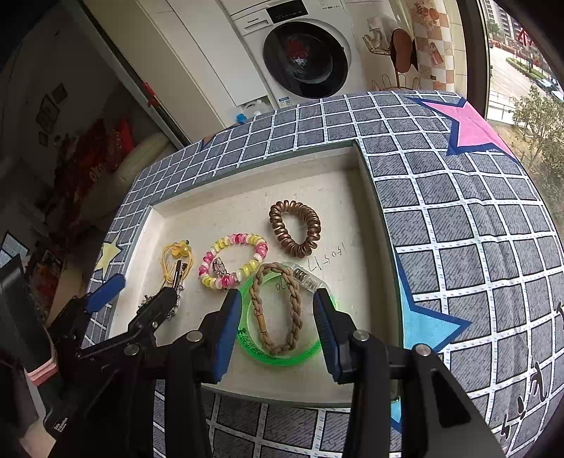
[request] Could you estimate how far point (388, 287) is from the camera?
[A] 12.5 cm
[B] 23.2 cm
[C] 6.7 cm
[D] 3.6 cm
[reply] [A] 12.5 cm
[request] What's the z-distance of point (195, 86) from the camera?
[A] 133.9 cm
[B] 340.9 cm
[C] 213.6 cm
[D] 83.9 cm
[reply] [D] 83.9 cm
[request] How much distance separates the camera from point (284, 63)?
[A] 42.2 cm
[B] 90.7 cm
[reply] [B] 90.7 cm
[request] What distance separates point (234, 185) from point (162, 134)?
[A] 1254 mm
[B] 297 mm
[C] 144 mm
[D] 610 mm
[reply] [A] 1254 mm
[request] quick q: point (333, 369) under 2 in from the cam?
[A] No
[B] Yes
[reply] [A] No
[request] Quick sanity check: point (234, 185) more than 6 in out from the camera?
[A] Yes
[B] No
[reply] [A] Yes
